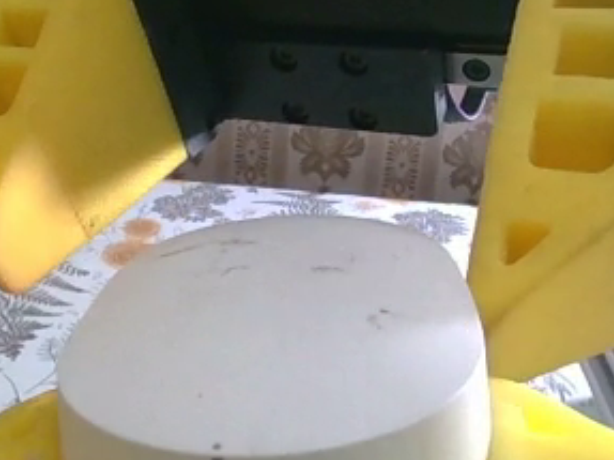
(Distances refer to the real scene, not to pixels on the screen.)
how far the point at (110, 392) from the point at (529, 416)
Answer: 4 cm
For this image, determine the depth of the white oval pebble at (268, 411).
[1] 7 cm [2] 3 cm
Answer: [1] 7 cm
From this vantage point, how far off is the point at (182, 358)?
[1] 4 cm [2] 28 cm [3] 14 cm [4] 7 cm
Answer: [4] 7 cm
